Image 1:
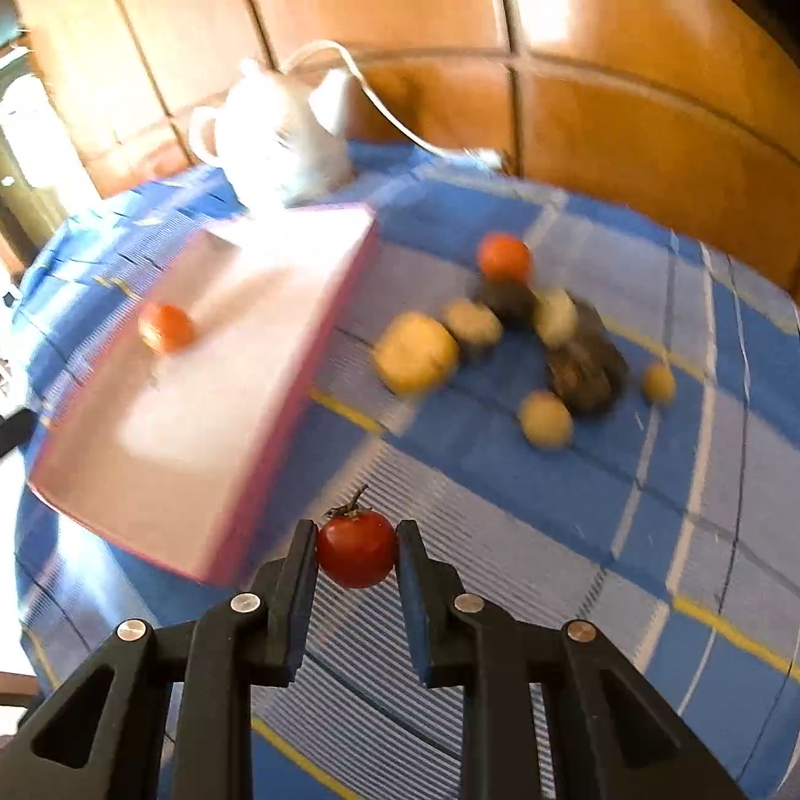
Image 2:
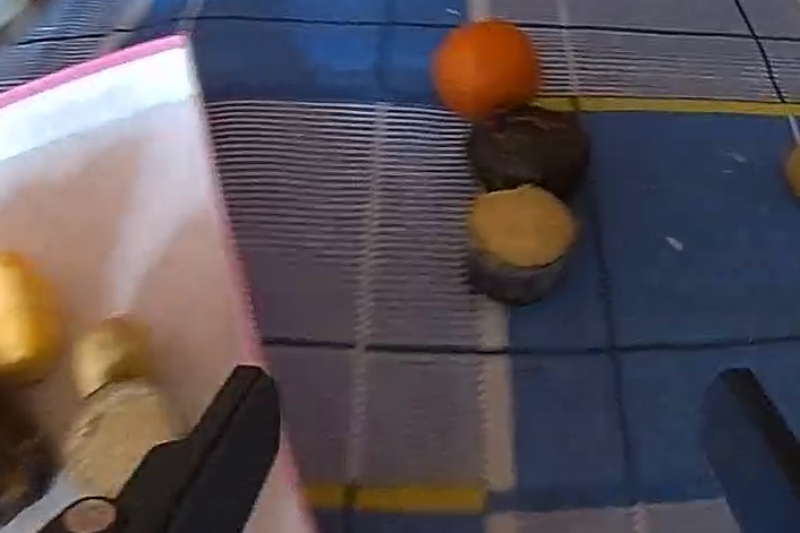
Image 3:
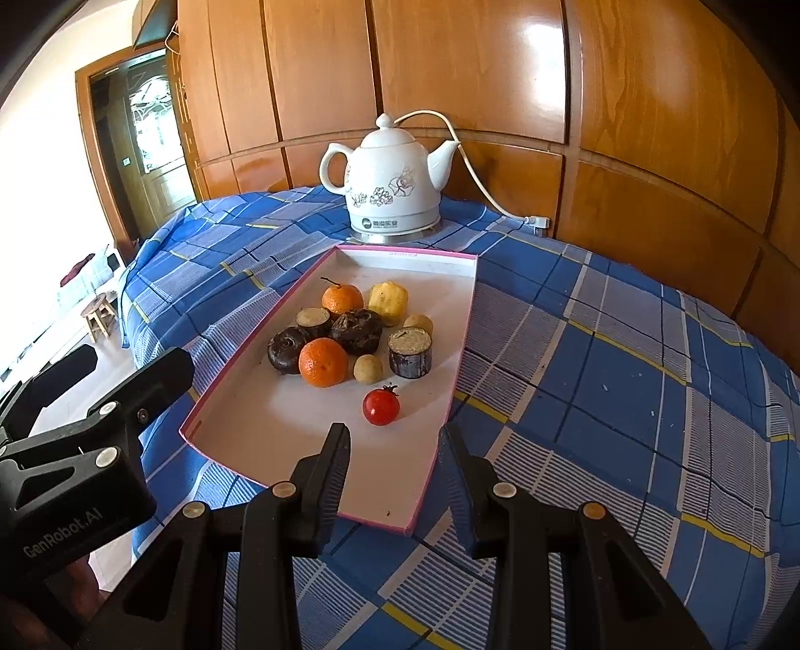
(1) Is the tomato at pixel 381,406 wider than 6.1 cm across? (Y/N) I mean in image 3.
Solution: N
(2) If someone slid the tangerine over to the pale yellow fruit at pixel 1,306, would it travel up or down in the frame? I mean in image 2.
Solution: down
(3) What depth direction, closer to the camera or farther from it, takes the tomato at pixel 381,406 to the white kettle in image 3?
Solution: farther
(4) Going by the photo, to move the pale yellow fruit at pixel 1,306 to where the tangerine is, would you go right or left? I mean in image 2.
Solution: right
